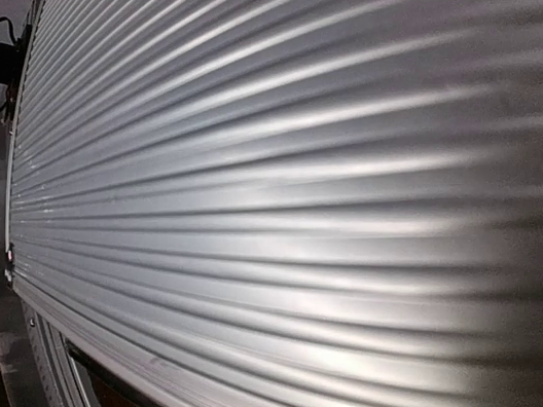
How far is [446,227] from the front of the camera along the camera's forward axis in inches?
1.96

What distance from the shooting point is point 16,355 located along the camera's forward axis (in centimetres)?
37.1

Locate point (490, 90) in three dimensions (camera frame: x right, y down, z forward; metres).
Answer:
(0.034, -0.018, 0.045)

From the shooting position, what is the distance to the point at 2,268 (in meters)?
0.415

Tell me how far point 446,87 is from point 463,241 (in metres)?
0.025

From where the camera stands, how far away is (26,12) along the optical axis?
519 mm

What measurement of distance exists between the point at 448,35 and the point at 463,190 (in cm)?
2.7

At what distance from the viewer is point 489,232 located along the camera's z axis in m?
0.046

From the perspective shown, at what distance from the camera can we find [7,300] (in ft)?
1.290

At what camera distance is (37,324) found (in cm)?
27.0

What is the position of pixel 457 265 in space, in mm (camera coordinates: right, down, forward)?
(29, 10, 48)

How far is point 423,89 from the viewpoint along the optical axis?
0.173ft

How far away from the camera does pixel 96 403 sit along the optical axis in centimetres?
19.8

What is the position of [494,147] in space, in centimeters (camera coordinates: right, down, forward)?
(3.4, -0.8, 4.5)
